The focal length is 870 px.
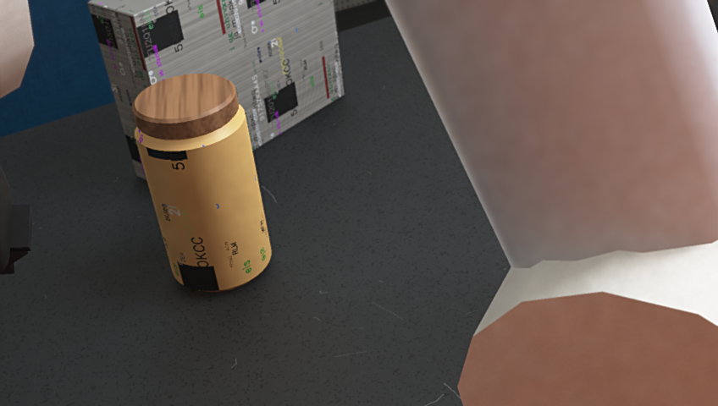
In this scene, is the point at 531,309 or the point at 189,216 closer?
the point at 531,309

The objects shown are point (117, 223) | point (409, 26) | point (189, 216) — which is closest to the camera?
point (409, 26)

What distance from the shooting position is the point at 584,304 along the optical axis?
21.4cm

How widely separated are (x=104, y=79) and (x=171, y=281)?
140.8 cm

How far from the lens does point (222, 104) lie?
0.539m

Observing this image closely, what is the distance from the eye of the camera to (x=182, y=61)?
67.4 cm

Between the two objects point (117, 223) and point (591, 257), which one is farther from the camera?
point (117, 223)

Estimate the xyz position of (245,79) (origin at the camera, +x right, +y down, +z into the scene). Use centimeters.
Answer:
(-9.6, -10.4, 73.1)

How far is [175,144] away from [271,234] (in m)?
0.144

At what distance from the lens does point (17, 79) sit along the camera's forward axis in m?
0.292

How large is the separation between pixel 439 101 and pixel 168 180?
348 mm

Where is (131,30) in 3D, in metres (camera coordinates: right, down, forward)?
(-0.168, -0.127, 0.639)

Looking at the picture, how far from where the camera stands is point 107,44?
67.2 cm

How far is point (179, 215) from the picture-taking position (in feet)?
1.854

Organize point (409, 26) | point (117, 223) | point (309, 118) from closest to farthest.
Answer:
point (409, 26), point (117, 223), point (309, 118)

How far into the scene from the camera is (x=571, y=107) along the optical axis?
20.6 centimetres

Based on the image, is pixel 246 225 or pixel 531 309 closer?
pixel 531 309

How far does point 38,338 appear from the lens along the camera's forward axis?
1.916ft

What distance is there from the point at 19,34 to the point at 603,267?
0.192 metres

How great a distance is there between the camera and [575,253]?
22.6cm

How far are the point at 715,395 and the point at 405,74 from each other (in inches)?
26.60

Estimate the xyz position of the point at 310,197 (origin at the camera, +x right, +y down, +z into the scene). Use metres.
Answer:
(-0.039, -0.004, 0.695)

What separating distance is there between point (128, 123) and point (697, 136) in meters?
0.570
